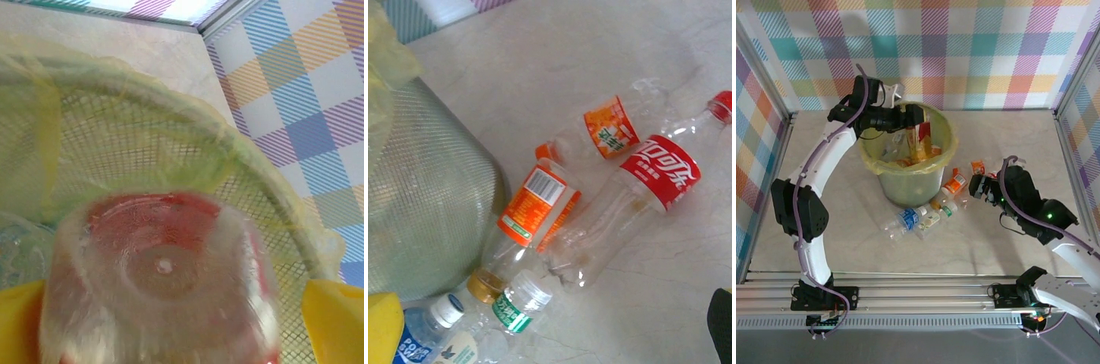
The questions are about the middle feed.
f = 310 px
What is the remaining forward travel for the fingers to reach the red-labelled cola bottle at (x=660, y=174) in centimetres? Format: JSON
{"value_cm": 18.2}

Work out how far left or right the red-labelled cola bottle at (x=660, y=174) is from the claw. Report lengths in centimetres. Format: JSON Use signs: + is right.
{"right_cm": 9.4}

